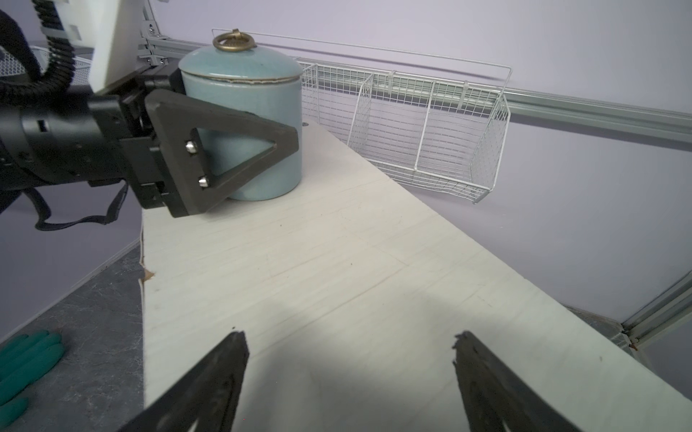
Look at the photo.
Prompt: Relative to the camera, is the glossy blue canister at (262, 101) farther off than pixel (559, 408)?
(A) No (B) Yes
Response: (B)

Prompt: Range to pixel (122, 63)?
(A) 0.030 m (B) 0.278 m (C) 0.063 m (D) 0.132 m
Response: (D)

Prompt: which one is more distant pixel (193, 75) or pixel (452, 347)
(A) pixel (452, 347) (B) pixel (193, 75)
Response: (B)

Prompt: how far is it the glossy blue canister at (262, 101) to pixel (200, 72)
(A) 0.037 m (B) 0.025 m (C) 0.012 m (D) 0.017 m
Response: (A)

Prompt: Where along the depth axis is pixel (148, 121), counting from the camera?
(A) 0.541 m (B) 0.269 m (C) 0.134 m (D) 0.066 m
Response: (C)

